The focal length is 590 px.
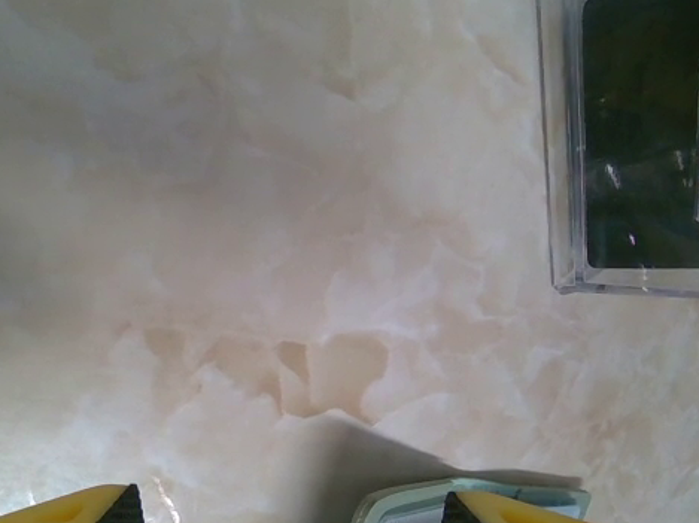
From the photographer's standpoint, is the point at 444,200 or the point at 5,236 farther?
the point at 444,200

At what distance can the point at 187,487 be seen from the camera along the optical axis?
0.466 ft

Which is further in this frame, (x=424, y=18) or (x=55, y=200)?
(x=424, y=18)

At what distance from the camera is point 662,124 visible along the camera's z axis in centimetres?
19.3

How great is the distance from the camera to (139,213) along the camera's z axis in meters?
0.123

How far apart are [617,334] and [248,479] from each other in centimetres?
17.8

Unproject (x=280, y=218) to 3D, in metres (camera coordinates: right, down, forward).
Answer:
(-0.017, -0.011, 0.145)

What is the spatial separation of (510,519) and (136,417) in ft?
0.288

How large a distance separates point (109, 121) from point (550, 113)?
5.67 inches

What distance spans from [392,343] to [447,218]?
0.135 feet

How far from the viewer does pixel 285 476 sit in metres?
0.161

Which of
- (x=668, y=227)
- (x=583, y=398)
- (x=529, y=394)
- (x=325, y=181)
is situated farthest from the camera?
(x=583, y=398)

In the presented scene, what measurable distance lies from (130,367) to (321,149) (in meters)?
0.070

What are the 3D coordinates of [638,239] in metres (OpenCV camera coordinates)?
(0.097, -0.007, 0.208)

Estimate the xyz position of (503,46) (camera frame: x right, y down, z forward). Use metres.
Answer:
(0.045, -0.063, 0.183)

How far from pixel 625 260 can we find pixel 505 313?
0.151 ft

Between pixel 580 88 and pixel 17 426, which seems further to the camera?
pixel 580 88

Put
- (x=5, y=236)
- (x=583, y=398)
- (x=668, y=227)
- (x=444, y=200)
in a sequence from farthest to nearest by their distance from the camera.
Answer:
1. (x=583, y=398)
2. (x=668, y=227)
3. (x=444, y=200)
4. (x=5, y=236)

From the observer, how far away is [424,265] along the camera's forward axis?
7.06 inches

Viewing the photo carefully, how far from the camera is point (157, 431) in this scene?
0.440ft

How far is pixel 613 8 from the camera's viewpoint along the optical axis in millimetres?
194

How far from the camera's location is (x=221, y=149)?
133 millimetres

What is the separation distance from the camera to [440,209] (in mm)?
179
